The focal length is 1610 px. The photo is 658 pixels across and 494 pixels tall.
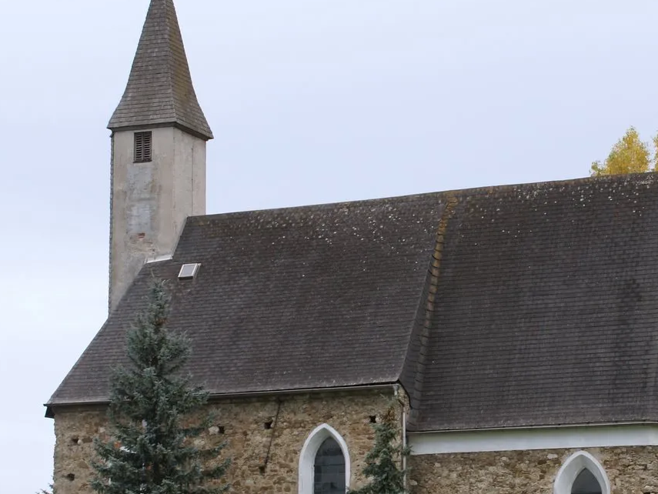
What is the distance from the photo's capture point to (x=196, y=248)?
125ft

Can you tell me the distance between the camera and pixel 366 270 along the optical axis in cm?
3526

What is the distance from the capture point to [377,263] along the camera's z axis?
35.3 metres

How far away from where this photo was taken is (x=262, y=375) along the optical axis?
111 ft

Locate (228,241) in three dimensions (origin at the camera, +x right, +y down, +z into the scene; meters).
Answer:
(-2.34, -0.13, 37.96)

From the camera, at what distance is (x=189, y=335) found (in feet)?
118

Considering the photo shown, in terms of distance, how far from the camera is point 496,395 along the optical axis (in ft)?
105

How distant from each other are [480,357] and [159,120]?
10594mm

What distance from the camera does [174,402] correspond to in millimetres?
32348

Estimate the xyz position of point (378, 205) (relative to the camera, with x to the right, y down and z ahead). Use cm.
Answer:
(113, -96, 3697)

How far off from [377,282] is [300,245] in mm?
2821

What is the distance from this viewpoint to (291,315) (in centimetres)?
3507

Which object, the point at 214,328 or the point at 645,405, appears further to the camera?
the point at 214,328

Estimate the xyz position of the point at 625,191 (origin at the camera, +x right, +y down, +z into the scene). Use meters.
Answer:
(6.32, -1.19, 34.27)

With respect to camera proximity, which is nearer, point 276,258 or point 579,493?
point 579,493

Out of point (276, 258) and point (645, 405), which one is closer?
point (645, 405)

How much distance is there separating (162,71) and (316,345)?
9329mm

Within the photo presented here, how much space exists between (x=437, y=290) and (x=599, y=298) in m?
3.73

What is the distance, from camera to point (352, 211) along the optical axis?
37.1 meters

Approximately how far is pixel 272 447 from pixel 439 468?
12.3 feet

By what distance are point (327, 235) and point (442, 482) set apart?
24.0 ft
